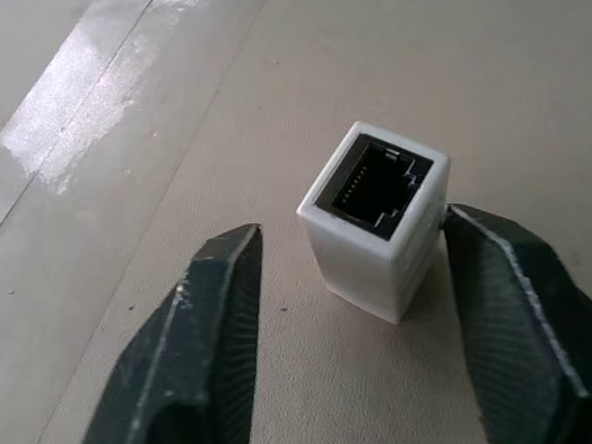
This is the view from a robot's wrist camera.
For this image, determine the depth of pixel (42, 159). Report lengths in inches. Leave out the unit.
6.0
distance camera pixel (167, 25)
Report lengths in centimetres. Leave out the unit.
16.8
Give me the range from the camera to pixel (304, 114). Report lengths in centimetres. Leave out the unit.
13.5
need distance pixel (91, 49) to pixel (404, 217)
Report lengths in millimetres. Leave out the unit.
136
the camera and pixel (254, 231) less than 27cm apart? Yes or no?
Yes
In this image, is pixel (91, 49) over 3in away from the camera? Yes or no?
Yes
